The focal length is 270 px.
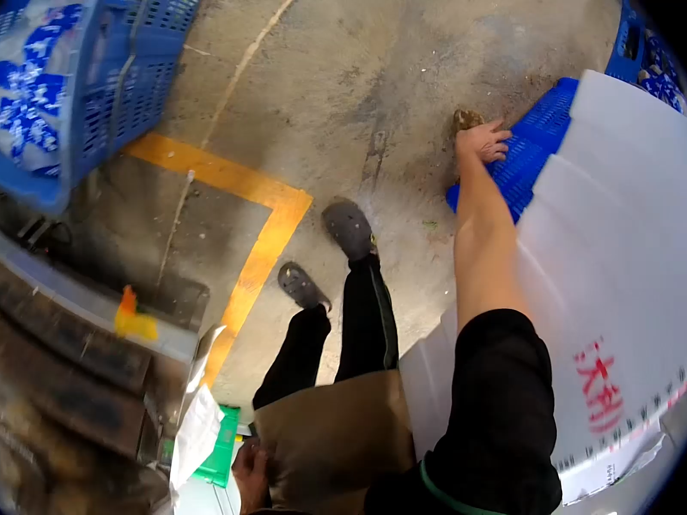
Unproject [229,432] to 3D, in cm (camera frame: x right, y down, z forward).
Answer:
(-79.0, 127.0, 146.4)

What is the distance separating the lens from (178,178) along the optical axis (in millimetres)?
544

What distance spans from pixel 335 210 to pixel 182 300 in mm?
658

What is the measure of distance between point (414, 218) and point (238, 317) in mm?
721

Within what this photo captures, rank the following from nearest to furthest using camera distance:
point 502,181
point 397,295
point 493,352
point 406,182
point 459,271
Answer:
point 493,352
point 459,271
point 502,181
point 406,182
point 397,295

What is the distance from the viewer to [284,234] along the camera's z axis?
0.711 meters

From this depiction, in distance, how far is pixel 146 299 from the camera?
0.822 meters

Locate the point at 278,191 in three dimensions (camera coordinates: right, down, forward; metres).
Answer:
(-0.157, -0.162, 0.623)

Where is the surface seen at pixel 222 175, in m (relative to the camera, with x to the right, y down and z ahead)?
(-0.288, -0.201, 0.570)

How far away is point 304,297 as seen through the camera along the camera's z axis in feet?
2.613

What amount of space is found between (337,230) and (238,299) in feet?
1.468

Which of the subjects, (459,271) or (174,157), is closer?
(459,271)

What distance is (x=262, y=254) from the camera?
0.747 metres

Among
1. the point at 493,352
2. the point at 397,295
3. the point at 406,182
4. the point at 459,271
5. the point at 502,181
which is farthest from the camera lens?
the point at 397,295

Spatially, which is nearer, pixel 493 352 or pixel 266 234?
pixel 493 352

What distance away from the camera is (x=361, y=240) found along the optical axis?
0.691 meters

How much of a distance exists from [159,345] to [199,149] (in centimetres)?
49.3

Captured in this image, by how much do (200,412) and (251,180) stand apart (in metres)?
0.709

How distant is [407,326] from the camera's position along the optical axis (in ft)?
3.595

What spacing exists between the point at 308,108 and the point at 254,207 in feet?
0.948

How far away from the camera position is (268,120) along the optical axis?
50.9 cm

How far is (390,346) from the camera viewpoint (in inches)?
19.12

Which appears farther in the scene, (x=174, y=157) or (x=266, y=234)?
(x=266, y=234)
